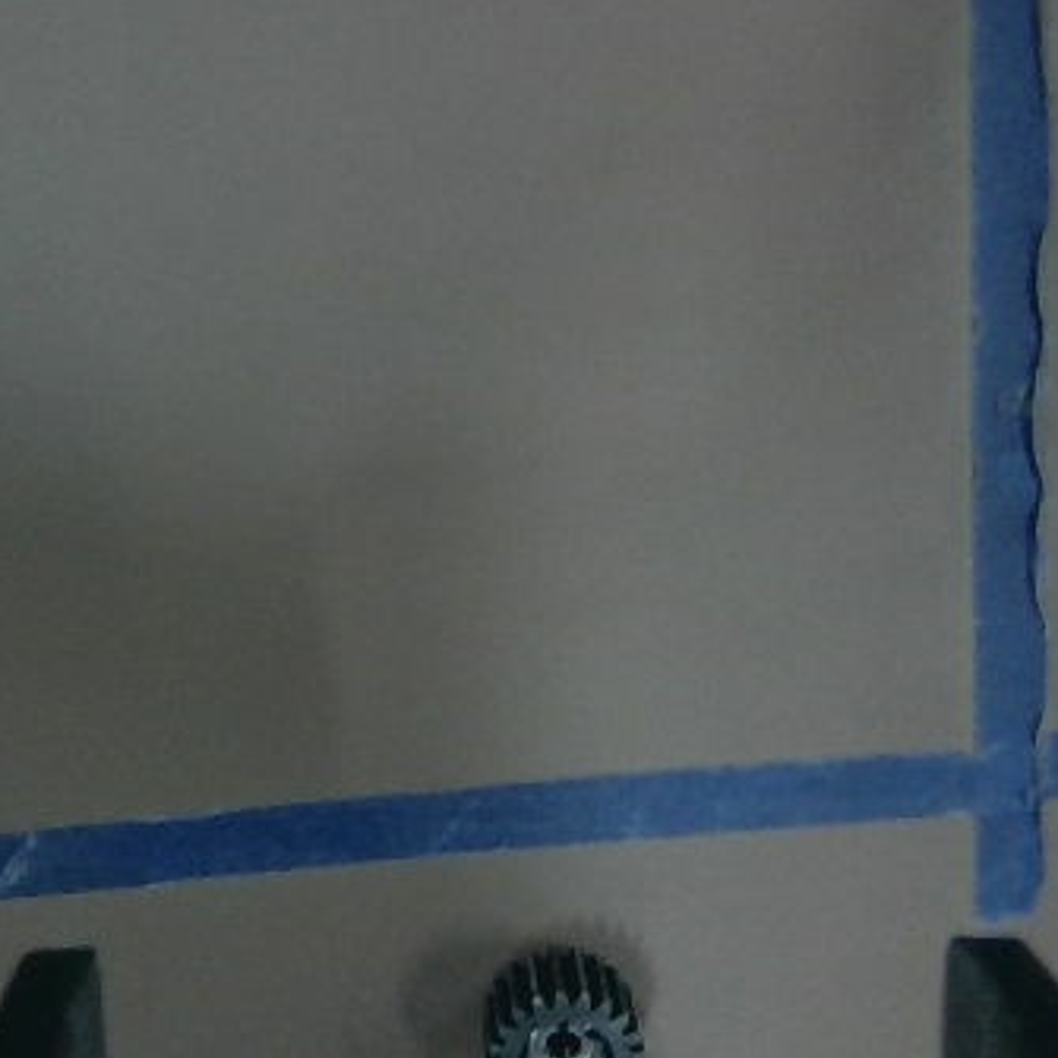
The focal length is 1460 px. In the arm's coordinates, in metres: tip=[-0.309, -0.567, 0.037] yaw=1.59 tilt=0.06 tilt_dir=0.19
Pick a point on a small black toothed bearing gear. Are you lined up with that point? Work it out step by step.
Small black toothed bearing gear: pixel (563, 1043)
Spot straight below the gripper: (488, 814)
Offset right in the image ~ 0.010 m
Offset up in the image ~ -0.034 m
Image right, in the arm's axes = (cos(yaw), sin(yaw)) = (cos(1.59), sin(1.59)) = (-0.019, 1.000)
Image up, in the arm's axes = (-sin(yaw), cos(yaw)) = (-1.000, -0.019)
Move = offset right * image right + offset up * image up = 0.010 * (-0.019, 1.000) + (-0.034) * (-1.000, -0.019) = (0.034, 0.011) m
New position = tip + move = (-0.309, -0.567) + (0.034, 0.011) = (-0.275, -0.556) m
Distance to move = sqrt(0.034**2 + 0.011**2) = 0.036 m
Lined up (within 0.02 m)? 0.036 >= 0.02, so no
